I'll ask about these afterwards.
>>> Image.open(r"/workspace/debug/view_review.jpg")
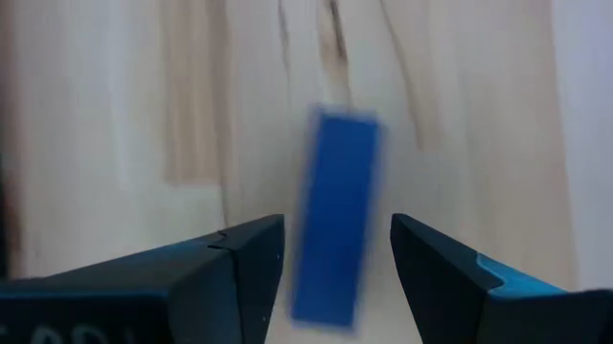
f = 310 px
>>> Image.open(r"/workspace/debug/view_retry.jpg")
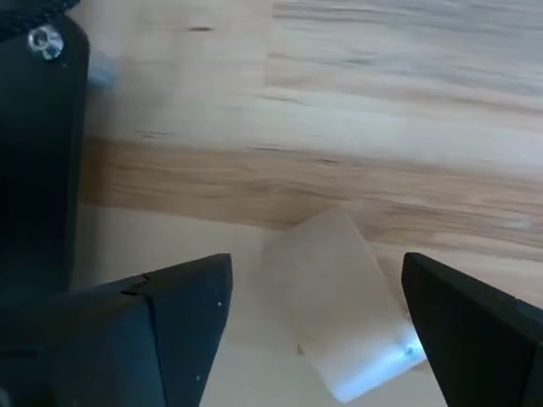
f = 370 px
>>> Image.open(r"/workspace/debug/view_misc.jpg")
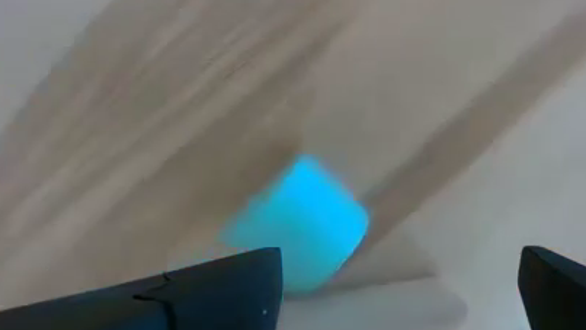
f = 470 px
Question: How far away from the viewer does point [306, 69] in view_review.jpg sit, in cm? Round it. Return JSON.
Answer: {"answer_cm": 12}

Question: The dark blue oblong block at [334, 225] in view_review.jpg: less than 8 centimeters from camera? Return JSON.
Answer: {"answer": false}

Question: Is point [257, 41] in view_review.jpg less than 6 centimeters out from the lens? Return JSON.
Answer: {"answer": false}

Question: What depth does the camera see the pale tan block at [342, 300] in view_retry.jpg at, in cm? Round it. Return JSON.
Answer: {"answer_cm": 12}

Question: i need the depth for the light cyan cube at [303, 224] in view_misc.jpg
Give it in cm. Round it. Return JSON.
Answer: {"answer_cm": 14}

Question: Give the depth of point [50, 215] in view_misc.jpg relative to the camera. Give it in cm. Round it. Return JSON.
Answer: {"answer_cm": 15}

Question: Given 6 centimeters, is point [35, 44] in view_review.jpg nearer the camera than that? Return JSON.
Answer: {"answer": false}

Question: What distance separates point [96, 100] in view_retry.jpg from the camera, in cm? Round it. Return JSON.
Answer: {"answer_cm": 13}

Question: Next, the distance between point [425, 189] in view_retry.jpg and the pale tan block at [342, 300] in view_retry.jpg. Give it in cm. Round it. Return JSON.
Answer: {"answer_cm": 5}

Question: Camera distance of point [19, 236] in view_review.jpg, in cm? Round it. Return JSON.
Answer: {"answer_cm": 13}

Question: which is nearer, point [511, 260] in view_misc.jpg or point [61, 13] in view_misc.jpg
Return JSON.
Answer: {"answer": "point [61, 13] in view_misc.jpg"}

